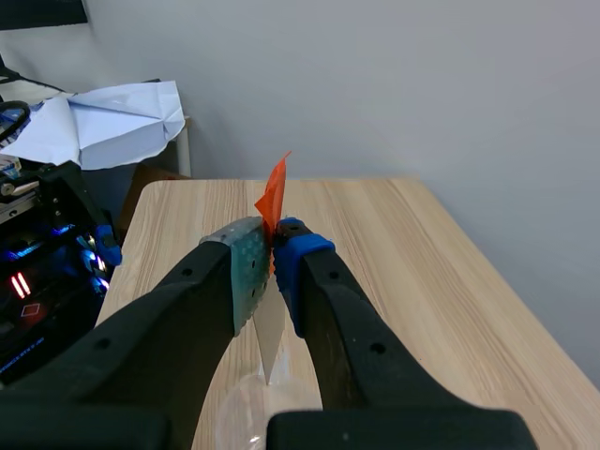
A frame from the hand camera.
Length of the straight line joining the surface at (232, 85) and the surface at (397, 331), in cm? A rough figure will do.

67 centimeters

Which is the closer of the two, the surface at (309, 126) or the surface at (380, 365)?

the surface at (380, 365)

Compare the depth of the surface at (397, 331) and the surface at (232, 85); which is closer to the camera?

the surface at (397, 331)

